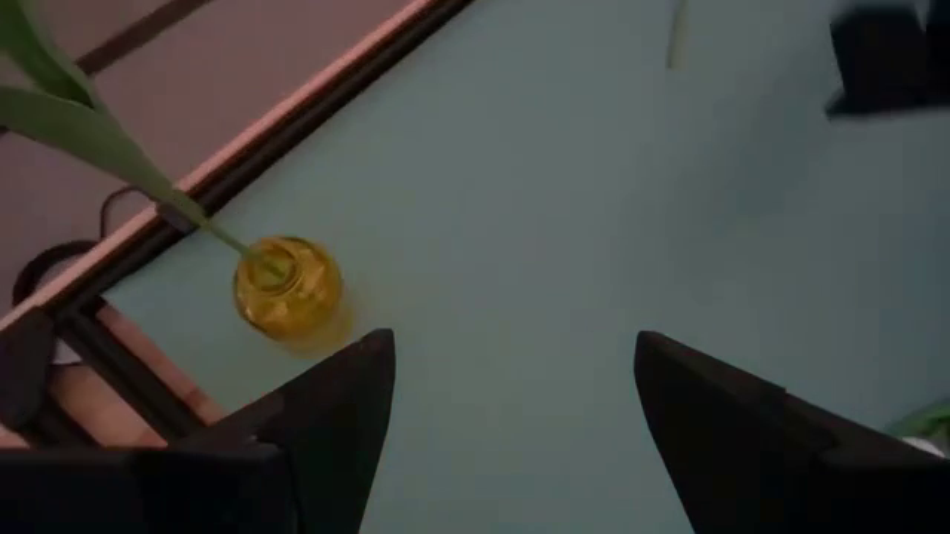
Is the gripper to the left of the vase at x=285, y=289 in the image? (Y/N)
N
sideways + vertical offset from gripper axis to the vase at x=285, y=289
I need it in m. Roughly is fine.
Left by 0.12 m, down by 0.05 m
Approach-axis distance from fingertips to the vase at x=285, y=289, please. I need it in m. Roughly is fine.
Approx. 0.16 m
